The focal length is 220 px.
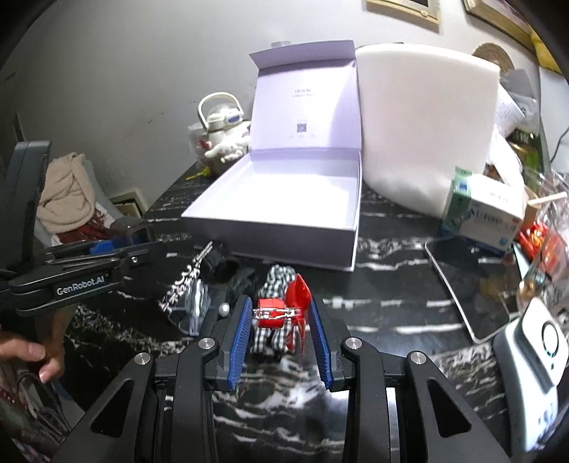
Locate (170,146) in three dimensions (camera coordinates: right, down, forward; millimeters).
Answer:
(-420, -370, 708)

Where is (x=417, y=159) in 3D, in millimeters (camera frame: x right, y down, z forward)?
(197, -120, 253)

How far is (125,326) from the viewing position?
22.0 centimetres

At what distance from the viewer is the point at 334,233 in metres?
0.21

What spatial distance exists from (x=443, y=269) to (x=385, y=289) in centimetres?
8.1

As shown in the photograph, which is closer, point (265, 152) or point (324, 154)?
point (324, 154)

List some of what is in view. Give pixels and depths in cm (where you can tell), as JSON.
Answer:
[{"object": "red flower-shaped hair clip", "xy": [281, 310], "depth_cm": 12.3}, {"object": "tablet", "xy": [465, 281], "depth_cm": 18.2}, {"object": "clear packet", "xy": [192, 289]}]

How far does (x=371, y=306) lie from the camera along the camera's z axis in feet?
0.65

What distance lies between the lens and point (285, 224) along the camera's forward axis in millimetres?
223

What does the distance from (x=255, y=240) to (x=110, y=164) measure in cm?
104.1

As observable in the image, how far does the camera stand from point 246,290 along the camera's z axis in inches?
8.64

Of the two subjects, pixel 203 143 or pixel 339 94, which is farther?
pixel 203 143

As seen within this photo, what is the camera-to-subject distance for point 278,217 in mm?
329

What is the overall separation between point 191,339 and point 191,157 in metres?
0.72

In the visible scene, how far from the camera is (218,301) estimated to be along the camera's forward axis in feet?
0.69

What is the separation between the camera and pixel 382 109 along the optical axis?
26.2 centimetres

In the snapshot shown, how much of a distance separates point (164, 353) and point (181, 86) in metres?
0.77

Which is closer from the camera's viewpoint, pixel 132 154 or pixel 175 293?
pixel 175 293
